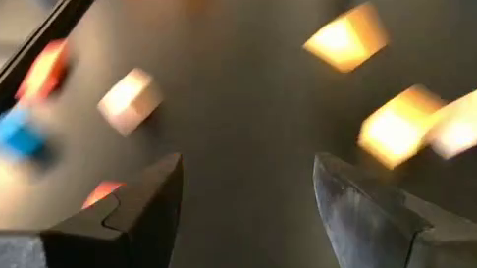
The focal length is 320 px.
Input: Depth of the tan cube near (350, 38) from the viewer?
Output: 286 mm
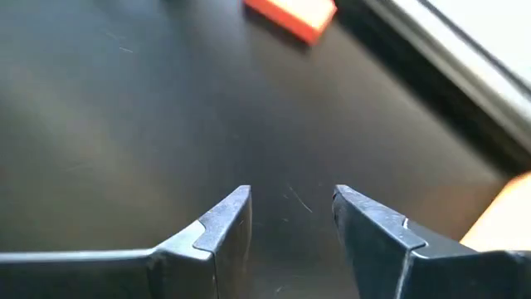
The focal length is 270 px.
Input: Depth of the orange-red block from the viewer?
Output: 179 mm
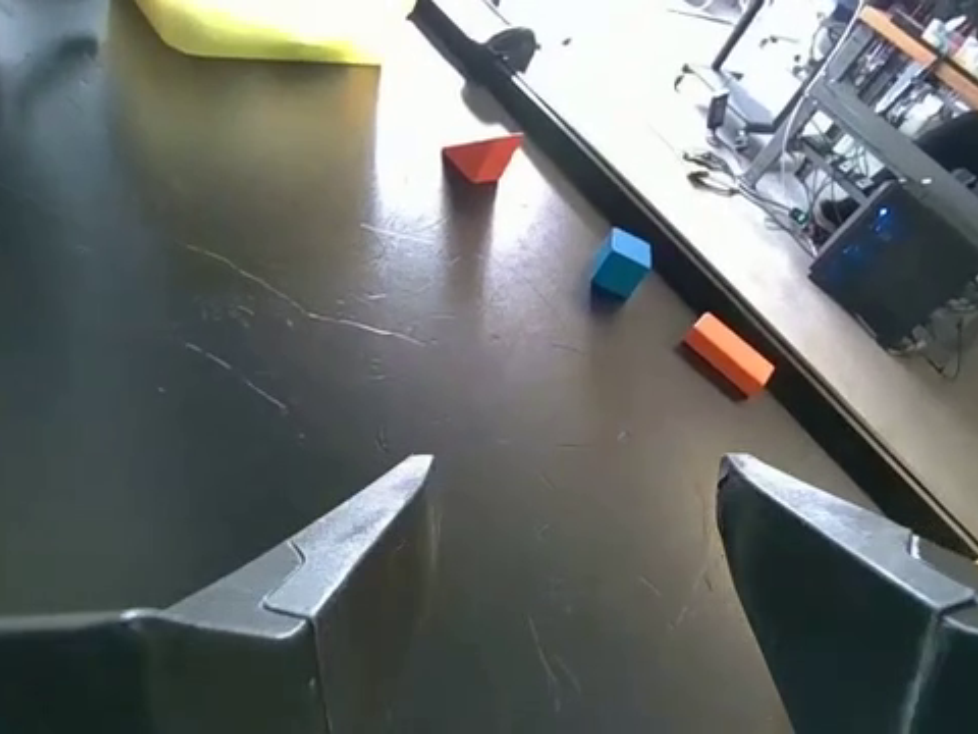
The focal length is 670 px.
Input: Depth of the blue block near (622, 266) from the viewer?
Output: 442 mm
